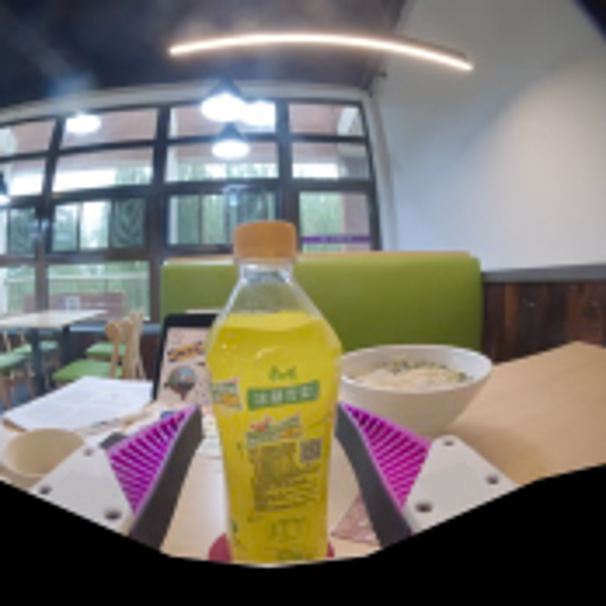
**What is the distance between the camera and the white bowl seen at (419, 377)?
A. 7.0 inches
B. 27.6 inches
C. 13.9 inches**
C

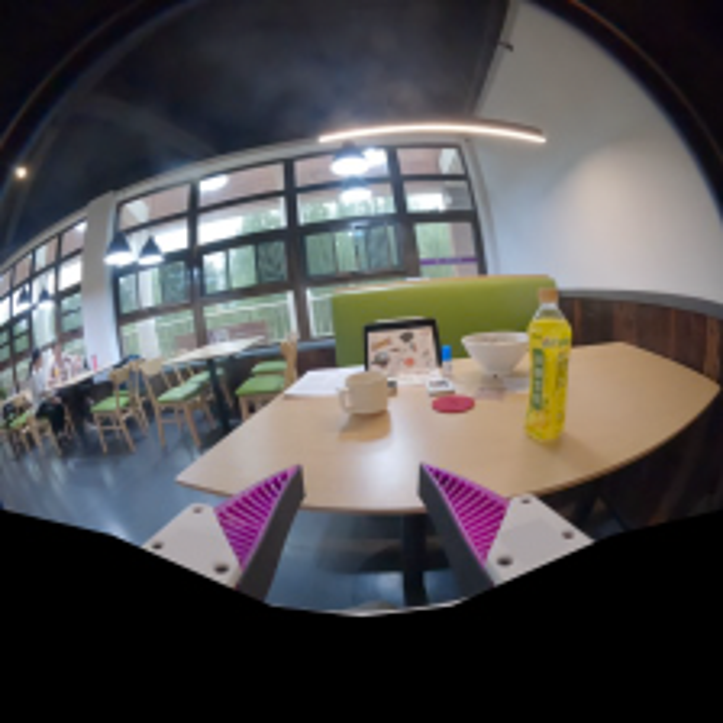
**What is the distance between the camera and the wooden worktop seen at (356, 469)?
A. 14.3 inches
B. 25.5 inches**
A

